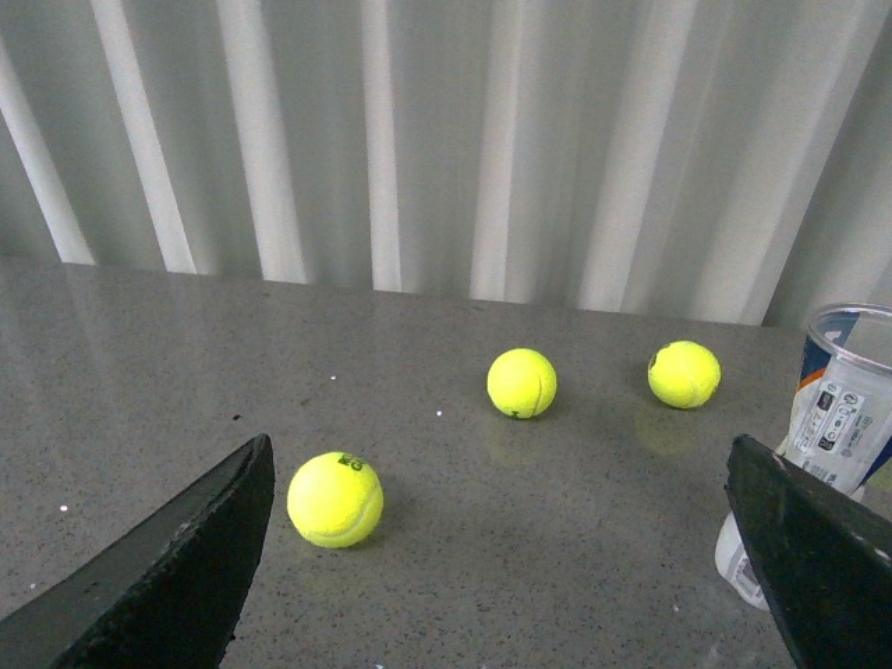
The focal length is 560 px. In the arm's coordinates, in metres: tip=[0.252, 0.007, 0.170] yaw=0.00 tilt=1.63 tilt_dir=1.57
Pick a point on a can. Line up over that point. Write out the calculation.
Can: pixel (836, 420)
Going straight down, the gripper lands: below the picture
Error right in the picture ≈ 0.202 m
Error up in the picture ≈ 0.161 m
Picture right, in the arm's axes = (cos(yaw), sin(yaw)) = (cos(0.00), sin(0.00)) = (1.000, 0.000)
Picture up, in the arm's axes = (-sin(yaw), cos(yaw)) = (0.000, 1.000)
Move = error right × picture right + error up × picture up = 0.202 × (1.000, 0.000) + 0.161 × (0.000, 1.000) = (0.202, 0.161) m
New position = tip + move = (0.252, 0.007) + (0.202, 0.161) = (0.454, 0.168) m
Distance to move = √(0.202² + 0.161²) = 0.258 m
Lined up before moving (within 0.02 m)? 0.258 ≥ 0.02, so no
